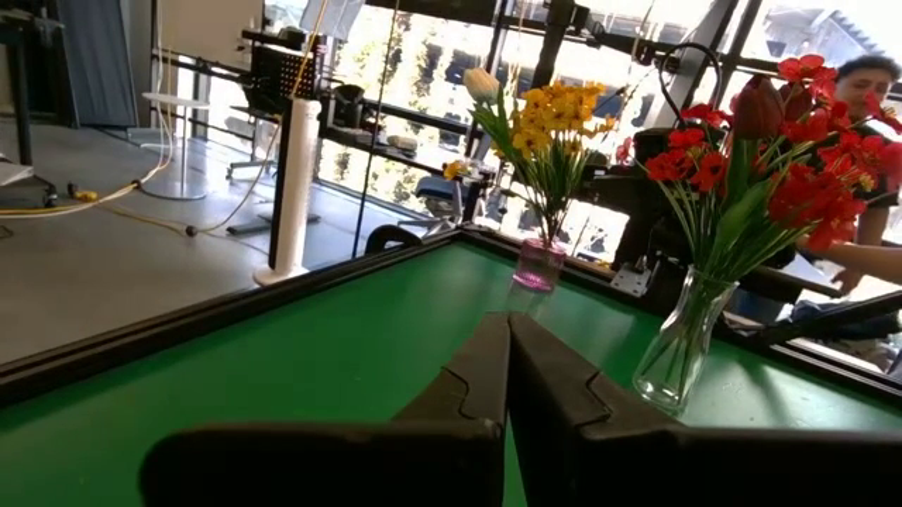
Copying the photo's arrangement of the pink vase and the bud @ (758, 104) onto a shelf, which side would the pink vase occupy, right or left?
Left
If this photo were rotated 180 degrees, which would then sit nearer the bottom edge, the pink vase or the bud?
The bud
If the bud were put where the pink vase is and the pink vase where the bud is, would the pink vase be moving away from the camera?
No
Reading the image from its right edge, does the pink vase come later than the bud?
Yes
